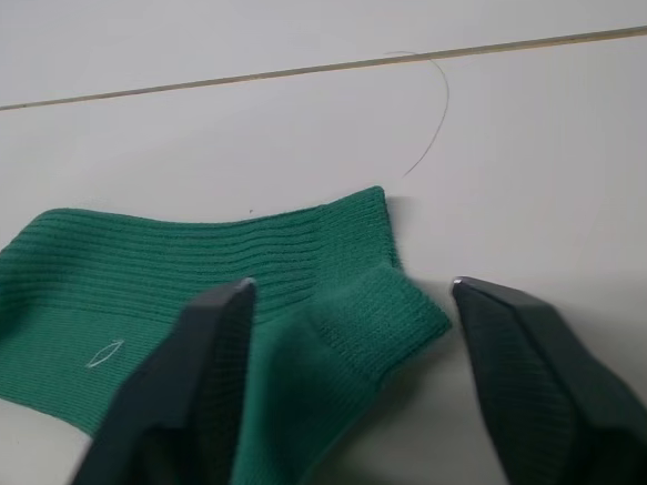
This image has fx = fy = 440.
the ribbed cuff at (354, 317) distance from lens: 10 centimeters
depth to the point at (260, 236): 13 centimeters
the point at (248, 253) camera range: 13 centimeters
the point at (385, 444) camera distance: 9 centimeters
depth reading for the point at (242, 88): 19 centimeters
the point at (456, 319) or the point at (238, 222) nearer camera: the point at (456, 319)
